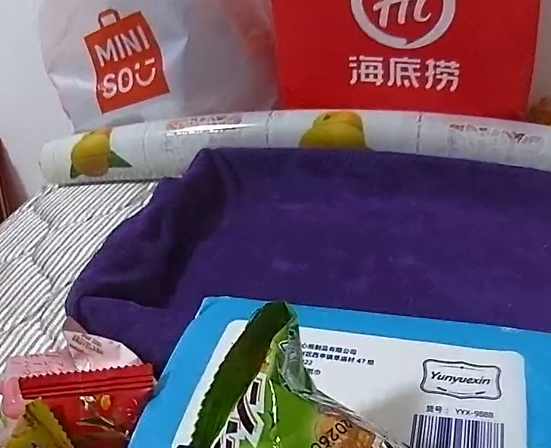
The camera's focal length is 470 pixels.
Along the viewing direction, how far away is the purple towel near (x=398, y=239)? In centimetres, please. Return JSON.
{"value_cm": 31.6}
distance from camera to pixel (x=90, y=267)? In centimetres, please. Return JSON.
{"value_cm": 27.1}
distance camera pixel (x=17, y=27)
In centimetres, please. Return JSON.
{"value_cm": 60.6}
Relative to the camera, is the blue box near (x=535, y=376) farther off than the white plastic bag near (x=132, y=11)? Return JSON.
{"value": false}
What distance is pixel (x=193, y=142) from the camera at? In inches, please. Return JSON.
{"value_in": 16.3}
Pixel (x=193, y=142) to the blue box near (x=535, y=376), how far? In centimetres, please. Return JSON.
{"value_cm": 34.5}
